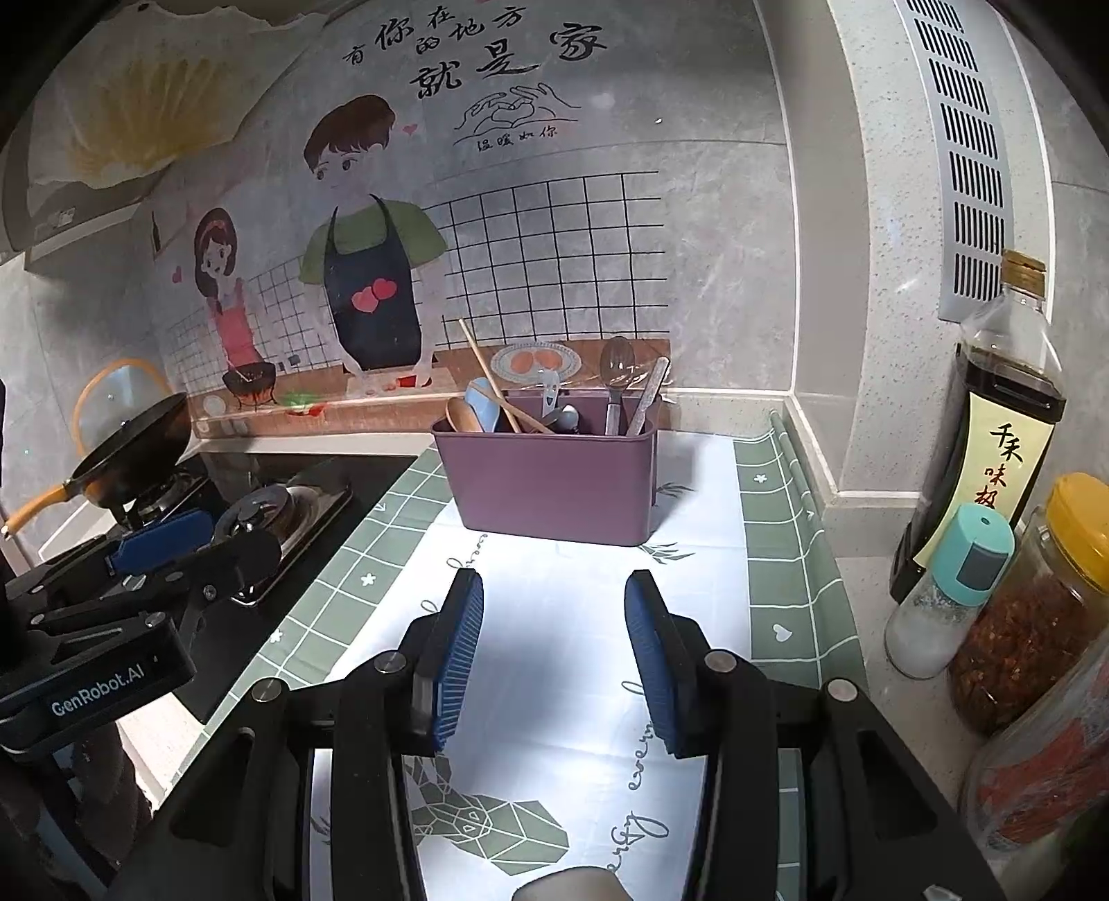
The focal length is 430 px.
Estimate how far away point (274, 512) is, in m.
0.42
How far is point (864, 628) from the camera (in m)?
0.24
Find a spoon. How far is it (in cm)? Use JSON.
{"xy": [617, 355], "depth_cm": 48.3}
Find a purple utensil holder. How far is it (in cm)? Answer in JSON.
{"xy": [537, 486], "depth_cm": 34.9}
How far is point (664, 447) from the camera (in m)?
0.48
